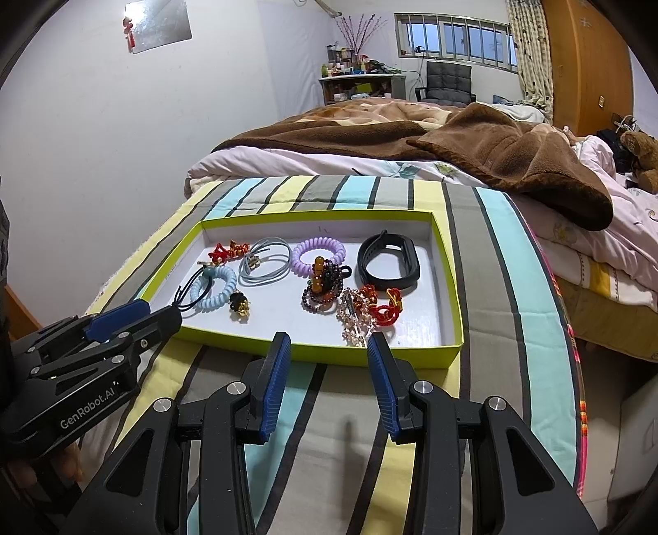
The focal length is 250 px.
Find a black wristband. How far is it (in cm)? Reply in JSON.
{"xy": [375, 244], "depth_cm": 23.5}
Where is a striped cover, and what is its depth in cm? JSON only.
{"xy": [330, 471], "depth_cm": 12.0}
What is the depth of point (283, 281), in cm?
23.6
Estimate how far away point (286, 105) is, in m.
1.692
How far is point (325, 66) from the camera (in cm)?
184.3
